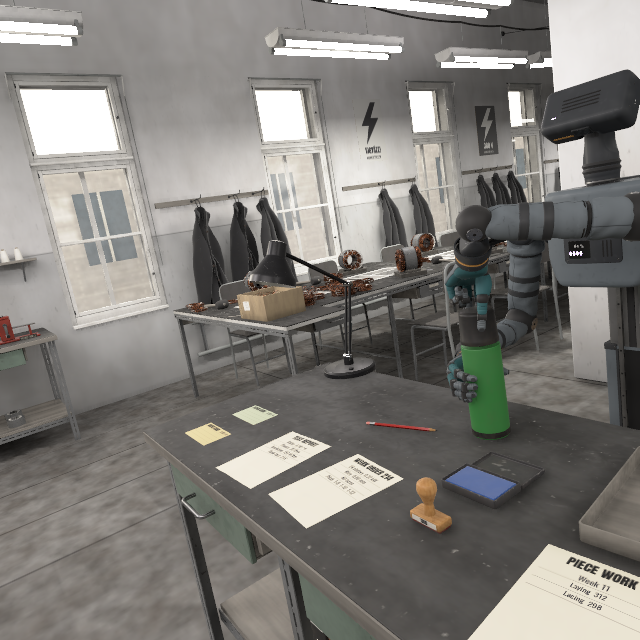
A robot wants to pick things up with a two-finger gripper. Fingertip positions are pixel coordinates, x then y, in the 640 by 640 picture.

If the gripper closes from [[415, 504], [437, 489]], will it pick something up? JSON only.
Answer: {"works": true}

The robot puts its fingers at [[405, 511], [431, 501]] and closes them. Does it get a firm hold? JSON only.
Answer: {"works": false, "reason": "finger_hits_object"}

